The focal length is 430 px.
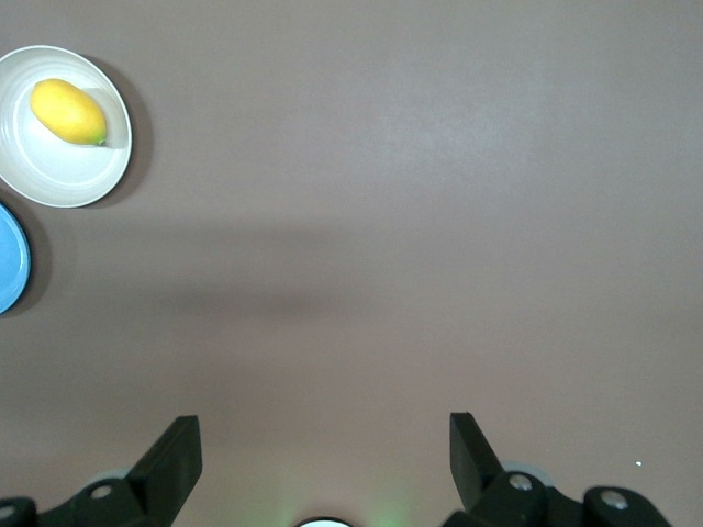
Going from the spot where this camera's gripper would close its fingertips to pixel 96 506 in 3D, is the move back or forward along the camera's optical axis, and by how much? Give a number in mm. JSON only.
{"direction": "back", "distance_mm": 66}

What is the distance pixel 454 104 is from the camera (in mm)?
543

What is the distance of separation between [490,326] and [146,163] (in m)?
0.524

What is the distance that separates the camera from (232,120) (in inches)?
21.77

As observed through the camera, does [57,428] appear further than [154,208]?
Yes

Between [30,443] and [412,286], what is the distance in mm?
640

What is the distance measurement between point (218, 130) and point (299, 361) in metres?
0.340

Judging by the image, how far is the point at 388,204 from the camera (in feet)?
1.874

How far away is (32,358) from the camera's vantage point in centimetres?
62.8

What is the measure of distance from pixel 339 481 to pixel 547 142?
58.0 centimetres

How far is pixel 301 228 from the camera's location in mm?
581

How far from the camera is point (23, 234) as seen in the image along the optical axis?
57.5 cm

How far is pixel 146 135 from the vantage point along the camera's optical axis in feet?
1.835

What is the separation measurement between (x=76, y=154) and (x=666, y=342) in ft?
2.815

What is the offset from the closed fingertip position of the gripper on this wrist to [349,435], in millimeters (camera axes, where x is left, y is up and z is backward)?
(-4, -199, -480)

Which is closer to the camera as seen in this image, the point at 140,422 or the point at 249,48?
the point at 249,48

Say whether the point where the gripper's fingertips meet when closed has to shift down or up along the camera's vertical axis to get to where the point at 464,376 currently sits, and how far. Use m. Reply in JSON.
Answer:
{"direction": "down", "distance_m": 0.102}

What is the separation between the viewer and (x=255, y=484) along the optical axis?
665 mm

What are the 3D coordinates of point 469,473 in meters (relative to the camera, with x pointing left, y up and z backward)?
(-0.034, -0.061, -0.123)

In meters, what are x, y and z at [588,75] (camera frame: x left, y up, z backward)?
(-0.296, 0.241, -0.532)

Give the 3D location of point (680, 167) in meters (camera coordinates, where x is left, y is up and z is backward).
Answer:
(-0.429, 0.129, -0.553)

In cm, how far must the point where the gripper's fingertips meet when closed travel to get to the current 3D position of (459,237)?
45.3

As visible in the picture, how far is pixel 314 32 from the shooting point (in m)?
0.529

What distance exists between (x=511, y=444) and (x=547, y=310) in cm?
21.6

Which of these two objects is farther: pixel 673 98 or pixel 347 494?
pixel 347 494
